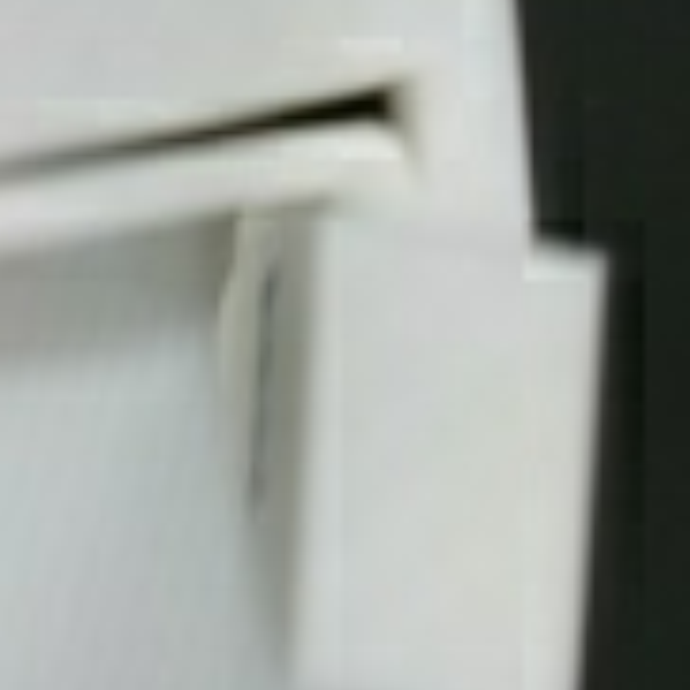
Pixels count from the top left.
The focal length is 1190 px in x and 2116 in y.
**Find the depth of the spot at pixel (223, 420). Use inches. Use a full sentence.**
Along the camera's viewing axis, the spot at pixel (223, 420) is 9.8 in out.

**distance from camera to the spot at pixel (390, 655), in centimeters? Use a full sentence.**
The spot at pixel (390, 655) lies at roughly 12.5 cm from the camera.

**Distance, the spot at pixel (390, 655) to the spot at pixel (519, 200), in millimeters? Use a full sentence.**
Measured in 3D, the distance from the spot at pixel (390, 655) to the spot at pixel (519, 200) is 116 mm.

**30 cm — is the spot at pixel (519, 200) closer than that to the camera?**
Yes.

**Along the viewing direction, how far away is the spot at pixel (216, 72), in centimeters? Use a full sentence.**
The spot at pixel (216, 72) has a depth from the camera of 22.1 cm.

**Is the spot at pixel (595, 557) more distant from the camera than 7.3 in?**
Yes.

